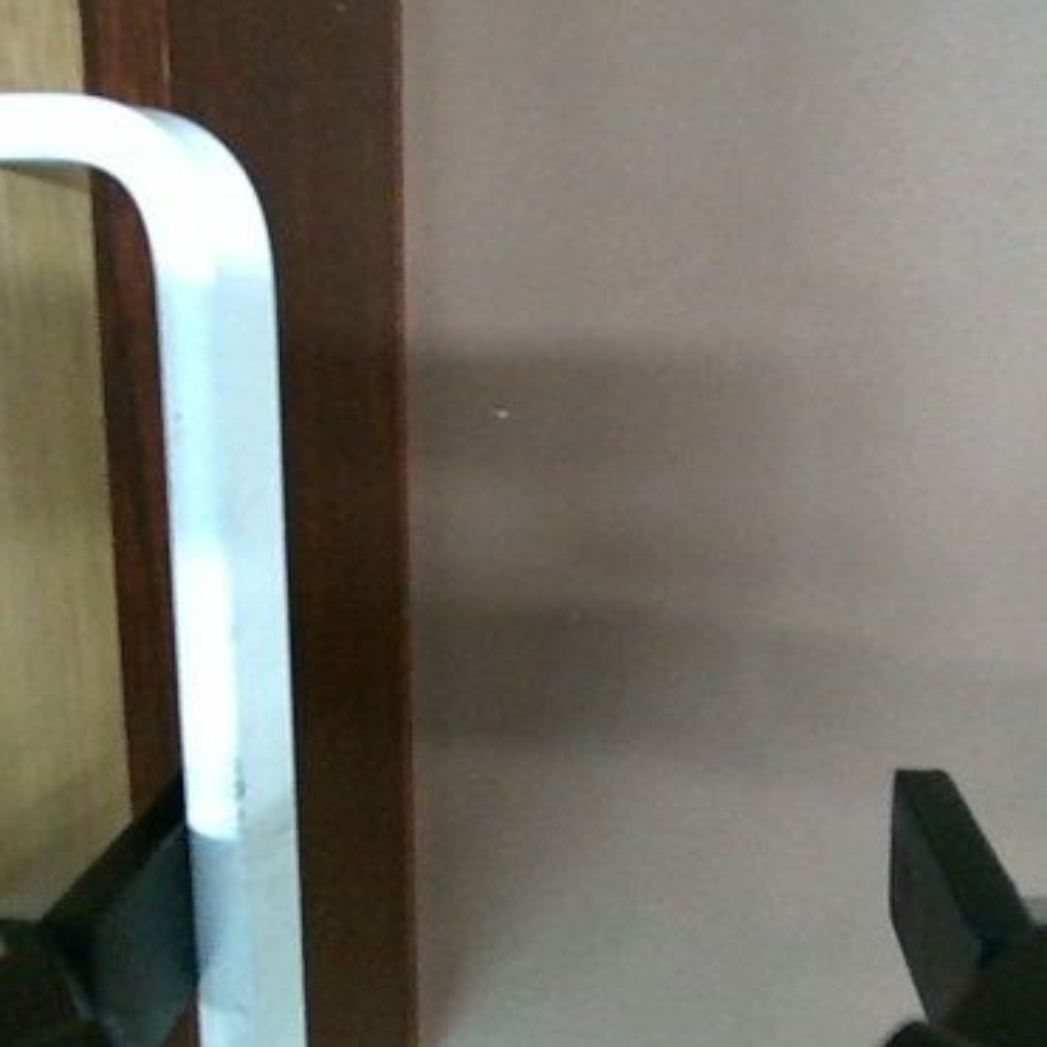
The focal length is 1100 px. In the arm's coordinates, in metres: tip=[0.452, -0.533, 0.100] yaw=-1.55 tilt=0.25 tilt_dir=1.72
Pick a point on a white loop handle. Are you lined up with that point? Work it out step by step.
White loop handle: at (221, 574)
Spot straight below the gripper: (708, 609)
Offset right in the image ≈ -0.024 m
Offset up in the image ≈ 0.051 m
Image right, in the arm's axes = (cos(yaw), sin(yaw)) = (cos(-1.55), sin(-1.55)) = (0.021, -1.000)
Image up, in the arm's axes = (-sin(yaw), cos(yaw)) = (1.000, 0.021)
Move = offset right * image right + offset up * image up = -0.024 * (0.021, -1.000) + 0.051 * (1.000, 0.021) = (0.050, 0.025) m
New position = tip + move = (0.452, -0.533) + (0.050, 0.025) = (0.502, -0.508) m
Distance to move = sqrt(0.050^2 + 0.025^2) = 0.056 m
Lined up (within 0.02 m)? 0.056 >= 0.02, so no
